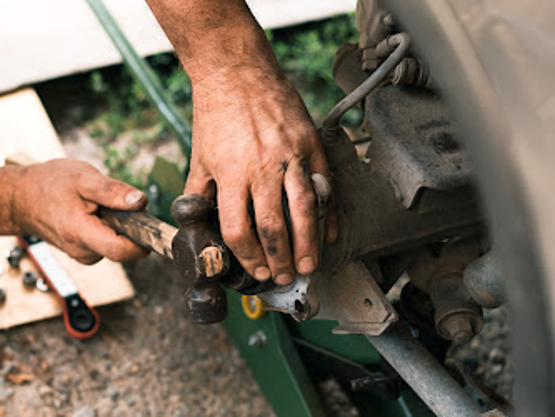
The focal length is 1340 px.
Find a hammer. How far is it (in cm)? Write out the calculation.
Location: (182, 247)
Endpoints: (15, 154), (245, 291)
Size in the image = sqrt((245 - 15)^2 + (291 - 154)^2) = 268 px
Real size: about 21.8 cm
Depth = focal length * real size / size in the image = 1340 * 21.8 / 268 = 109.0 cm
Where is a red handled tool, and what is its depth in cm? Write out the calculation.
Location: (64, 289)
Endpoints: (29, 236), (92, 336)
Size in the image = sqrt((92 - 29)^2 + (336 - 236)^2) = 118 px
Real size: about 14.3 cm
Depth = focal length * real size / size in the image = 1340 * 14.3 / 118 = 162.4 cm
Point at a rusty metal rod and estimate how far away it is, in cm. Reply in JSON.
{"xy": [444, 399], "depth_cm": 113.3}
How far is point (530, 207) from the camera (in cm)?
79.6
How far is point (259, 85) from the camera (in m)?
1.155
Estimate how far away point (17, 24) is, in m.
2.041
